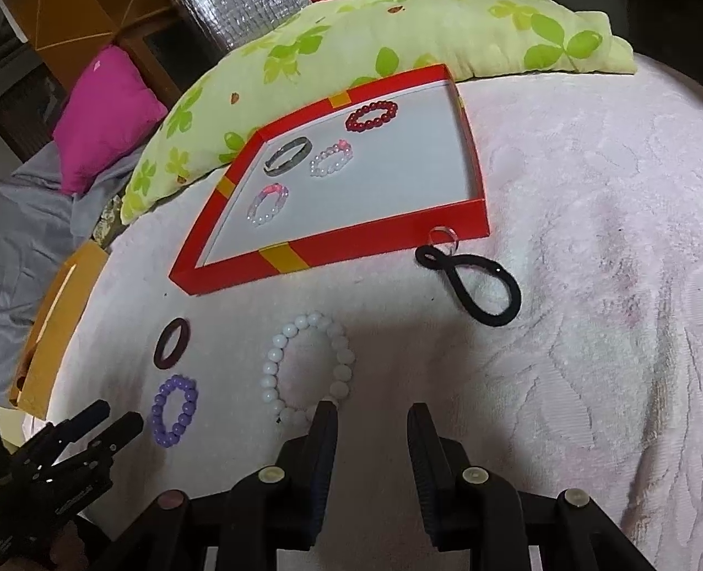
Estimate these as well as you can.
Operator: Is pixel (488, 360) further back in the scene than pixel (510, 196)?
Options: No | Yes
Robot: No
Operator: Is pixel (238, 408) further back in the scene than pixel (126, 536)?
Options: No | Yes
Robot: Yes
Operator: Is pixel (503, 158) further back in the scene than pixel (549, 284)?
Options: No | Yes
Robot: Yes
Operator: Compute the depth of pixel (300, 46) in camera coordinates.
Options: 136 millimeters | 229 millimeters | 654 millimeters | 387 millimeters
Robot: 387 millimeters
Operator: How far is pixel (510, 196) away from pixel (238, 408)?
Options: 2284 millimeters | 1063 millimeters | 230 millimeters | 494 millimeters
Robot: 230 millimeters
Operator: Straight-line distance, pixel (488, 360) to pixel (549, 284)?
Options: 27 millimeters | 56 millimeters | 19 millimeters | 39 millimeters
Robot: 56 millimeters
